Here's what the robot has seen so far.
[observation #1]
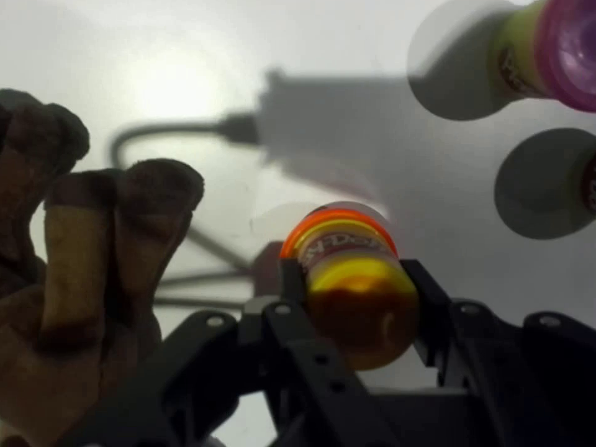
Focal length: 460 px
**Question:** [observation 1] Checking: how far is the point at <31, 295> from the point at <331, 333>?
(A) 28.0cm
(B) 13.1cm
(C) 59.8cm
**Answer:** (B)

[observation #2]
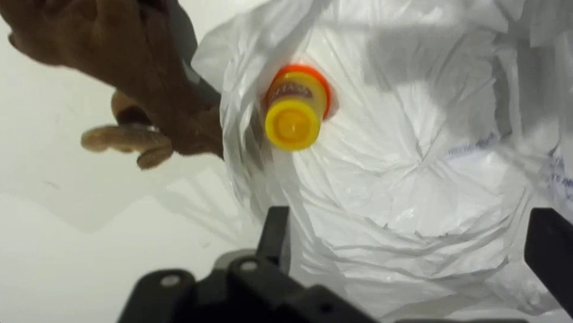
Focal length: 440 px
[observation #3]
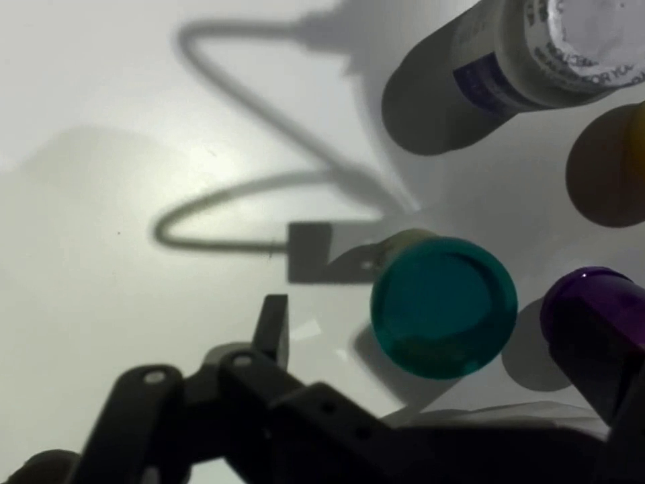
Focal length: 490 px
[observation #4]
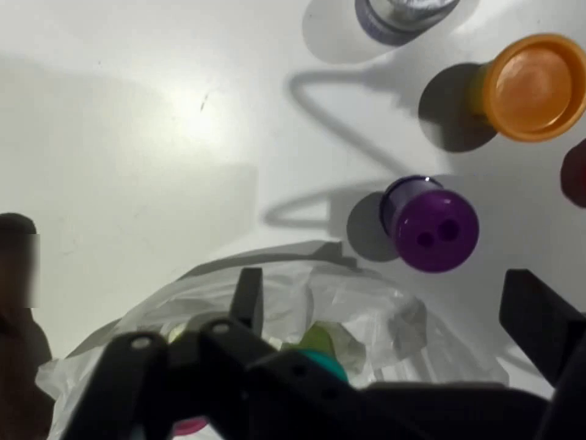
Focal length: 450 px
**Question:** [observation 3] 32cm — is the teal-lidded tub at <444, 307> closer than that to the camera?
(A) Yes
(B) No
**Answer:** (A)

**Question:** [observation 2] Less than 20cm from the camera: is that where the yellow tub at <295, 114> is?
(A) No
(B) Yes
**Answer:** (A)

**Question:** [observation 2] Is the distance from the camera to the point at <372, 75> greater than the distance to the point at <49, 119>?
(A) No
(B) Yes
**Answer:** (A)

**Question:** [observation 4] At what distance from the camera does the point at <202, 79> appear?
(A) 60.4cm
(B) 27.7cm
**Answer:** (B)

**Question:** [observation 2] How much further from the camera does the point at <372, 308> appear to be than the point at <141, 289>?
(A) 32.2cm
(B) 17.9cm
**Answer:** (A)

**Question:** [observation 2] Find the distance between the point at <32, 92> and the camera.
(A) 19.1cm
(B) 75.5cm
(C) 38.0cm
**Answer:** (C)

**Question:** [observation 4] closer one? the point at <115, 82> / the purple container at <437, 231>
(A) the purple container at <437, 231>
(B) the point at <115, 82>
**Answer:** (A)

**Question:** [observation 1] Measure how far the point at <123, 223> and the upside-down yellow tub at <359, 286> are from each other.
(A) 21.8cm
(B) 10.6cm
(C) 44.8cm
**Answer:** (B)

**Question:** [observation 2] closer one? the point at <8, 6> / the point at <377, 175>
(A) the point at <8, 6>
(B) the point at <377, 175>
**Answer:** (A)

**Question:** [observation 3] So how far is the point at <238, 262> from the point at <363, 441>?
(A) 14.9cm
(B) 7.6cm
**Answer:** (A)

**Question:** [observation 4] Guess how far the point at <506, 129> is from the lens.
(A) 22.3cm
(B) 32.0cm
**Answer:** (A)

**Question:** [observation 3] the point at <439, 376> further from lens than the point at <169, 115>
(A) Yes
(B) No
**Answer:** (B)

